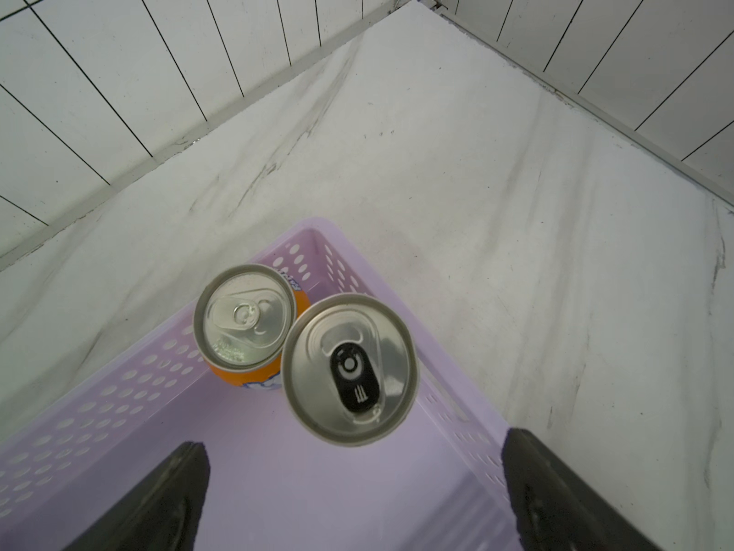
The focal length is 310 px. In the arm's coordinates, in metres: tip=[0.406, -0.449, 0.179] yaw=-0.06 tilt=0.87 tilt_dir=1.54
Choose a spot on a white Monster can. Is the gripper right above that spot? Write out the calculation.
White Monster can: pixel (351, 367)
Going straight down, the gripper lands at: (337, 447)
Error right in the picture ≈ 0.005 m
Error up in the picture ≈ 0.025 m
Picture right, in the arm's axes = (cos(yaw), sin(yaw)) = (cos(-0.06), sin(-0.06)) = (0.998, -0.060)
Picture up, in the arm's axes = (-sin(yaw), cos(yaw)) = (0.060, 0.998)
Move = error right * picture right + error up * picture up = 0.005 * (0.998, -0.060) + 0.025 * (0.060, 0.998) = (0.006, 0.025) m
Target = tip + move = (0.406, -0.449) + (0.006, 0.025) = (0.412, -0.424) m
Length of the move = sqrt(0.006^2 + 0.025^2) = 0.026 m
Lined up (within 0.02 m)? 0.026 >= 0.02, so no
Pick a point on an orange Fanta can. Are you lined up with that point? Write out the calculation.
Orange Fanta can: pixel (244, 317)
Going straight down, the gripper lands at: (337, 447)
Error right in the picture ≈ -0.048 m
Error up in the picture ≈ 0.052 m
Picture right, in the arm's axes = (cos(yaw), sin(yaw)) = (cos(-0.06), sin(-0.06)) = (0.998, -0.060)
Picture up, in the arm's axes = (-sin(yaw), cos(yaw)) = (0.060, 0.998)
Move = error right * picture right + error up * picture up = -0.048 * (0.998, -0.060) + 0.052 * (0.060, 0.998) = (-0.045, 0.055) m
Target = tip + move = (0.406, -0.449) + (-0.045, 0.055) = (0.361, -0.394) m
Length of the move = sqrt((-0.045)^2 + 0.055^2) = 0.071 m
Lined up (within 0.02 m)? 0.071 >= 0.02, so no
